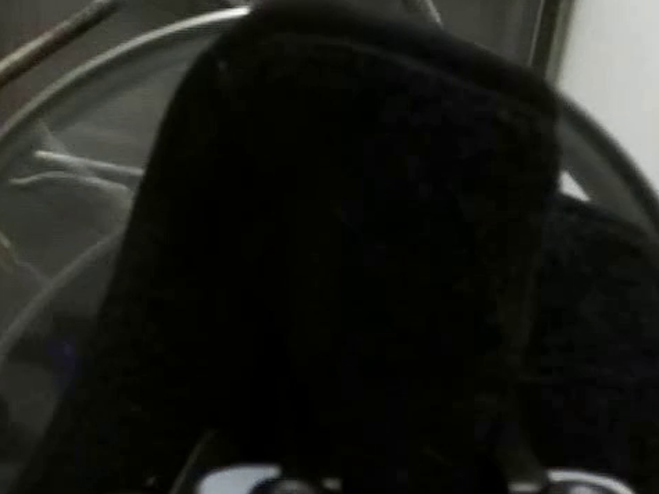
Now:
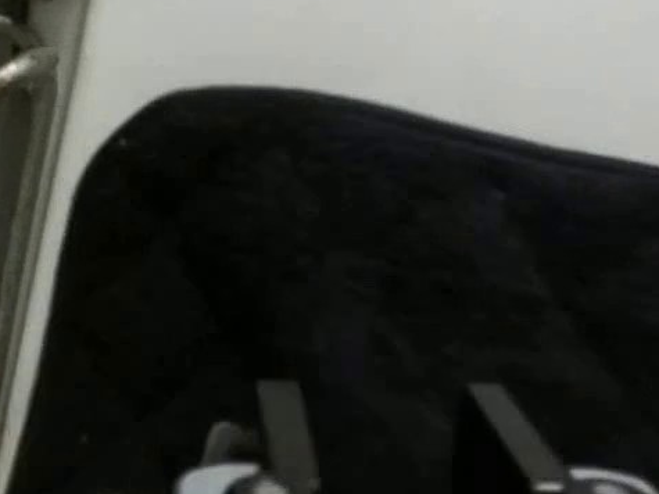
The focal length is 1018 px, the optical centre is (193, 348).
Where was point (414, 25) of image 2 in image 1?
out of view
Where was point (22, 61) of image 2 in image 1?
out of view
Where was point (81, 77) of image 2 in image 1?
out of view
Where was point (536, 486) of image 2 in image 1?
on the gripper
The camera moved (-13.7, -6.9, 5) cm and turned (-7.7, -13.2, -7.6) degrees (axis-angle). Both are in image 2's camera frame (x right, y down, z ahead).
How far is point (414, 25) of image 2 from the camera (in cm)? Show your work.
Same point in image 1: out of view, so can't triangulate
Estimated depth ~ 25.7 cm
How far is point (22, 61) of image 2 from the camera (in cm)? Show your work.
Same point in image 1: out of view, so can't triangulate
Estimated depth ~ 23.3 cm
